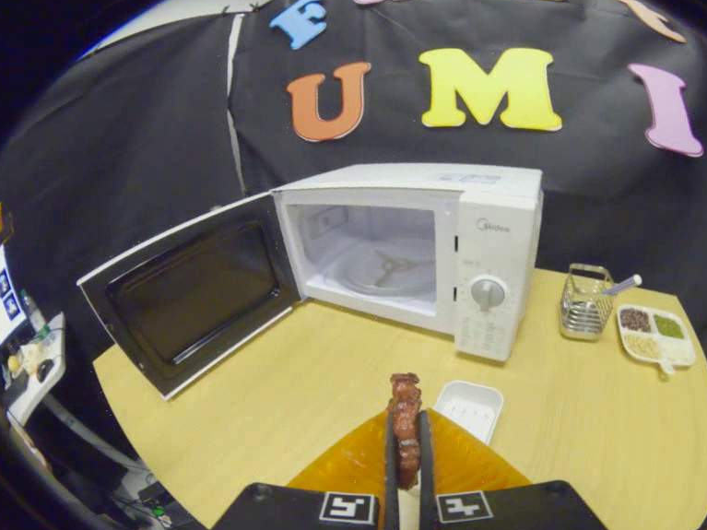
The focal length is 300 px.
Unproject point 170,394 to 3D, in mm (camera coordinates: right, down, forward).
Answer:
(-334, 237, 397)

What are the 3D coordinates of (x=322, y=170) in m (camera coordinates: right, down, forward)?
(-0.100, -0.325, 0.845)

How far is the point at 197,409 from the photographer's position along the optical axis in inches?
14.60

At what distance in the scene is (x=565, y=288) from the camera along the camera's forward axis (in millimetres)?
439

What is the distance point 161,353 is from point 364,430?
1.482 feet

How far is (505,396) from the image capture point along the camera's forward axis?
312 mm

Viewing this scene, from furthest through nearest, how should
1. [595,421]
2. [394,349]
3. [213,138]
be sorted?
[213,138], [394,349], [595,421]

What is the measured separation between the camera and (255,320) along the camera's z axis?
0.537 metres

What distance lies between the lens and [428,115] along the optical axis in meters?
0.650

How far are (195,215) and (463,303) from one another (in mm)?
1077

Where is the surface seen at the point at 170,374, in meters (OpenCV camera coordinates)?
(-0.328, 0.199, 0.409)

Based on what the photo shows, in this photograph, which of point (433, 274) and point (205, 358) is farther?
point (433, 274)

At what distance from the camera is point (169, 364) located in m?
0.410

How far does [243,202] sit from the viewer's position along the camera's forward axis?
0.476 metres

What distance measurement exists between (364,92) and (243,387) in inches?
32.59

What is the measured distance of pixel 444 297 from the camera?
15.83 inches

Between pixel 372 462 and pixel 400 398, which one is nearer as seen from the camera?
pixel 372 462

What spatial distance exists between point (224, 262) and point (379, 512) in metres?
0.493

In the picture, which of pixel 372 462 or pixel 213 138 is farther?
pixel 213 138

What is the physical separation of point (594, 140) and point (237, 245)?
80.4cm

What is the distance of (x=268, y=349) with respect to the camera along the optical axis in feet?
1.609

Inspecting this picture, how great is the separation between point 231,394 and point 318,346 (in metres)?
0.177

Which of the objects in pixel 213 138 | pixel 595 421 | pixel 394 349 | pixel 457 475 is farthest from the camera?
pixel 213 138
